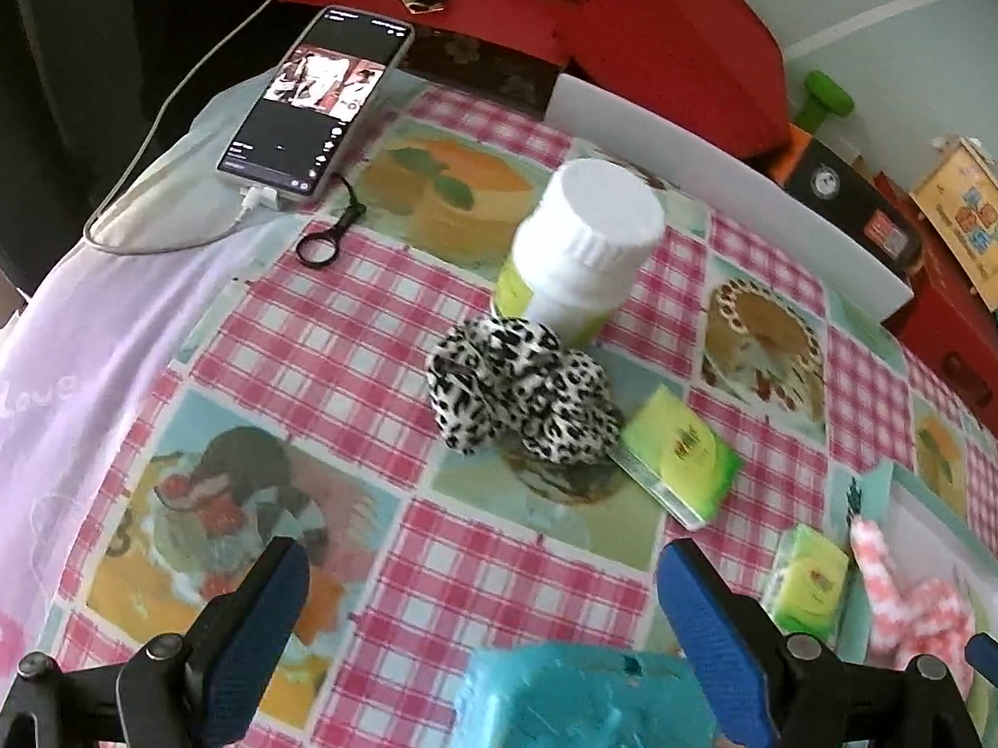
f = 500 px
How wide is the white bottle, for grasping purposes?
That'd be about 53 millimetres.
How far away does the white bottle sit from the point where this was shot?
Approximately 187 millimetres.
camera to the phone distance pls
I'd say 268 millimetres.
